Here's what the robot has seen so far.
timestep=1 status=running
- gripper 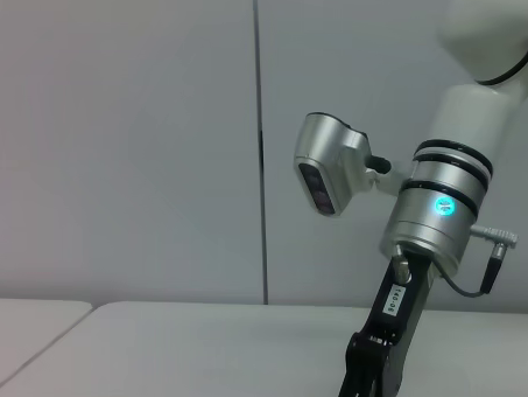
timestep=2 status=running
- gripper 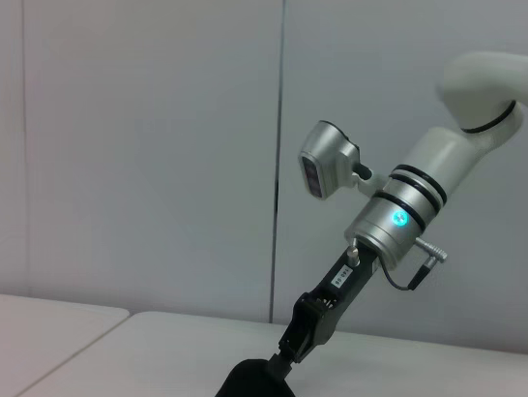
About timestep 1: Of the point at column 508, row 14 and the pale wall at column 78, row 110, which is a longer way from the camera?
the pale wall at column 78, row 110
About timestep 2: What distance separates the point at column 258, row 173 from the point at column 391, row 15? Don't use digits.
twenty-six centimetres
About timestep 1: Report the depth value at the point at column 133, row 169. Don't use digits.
eighty centimetres
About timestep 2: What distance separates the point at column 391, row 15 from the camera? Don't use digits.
seventy-three centimetres
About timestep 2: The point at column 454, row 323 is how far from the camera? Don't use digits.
seventy-six centimetres
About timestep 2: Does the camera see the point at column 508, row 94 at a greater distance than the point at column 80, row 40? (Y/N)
N
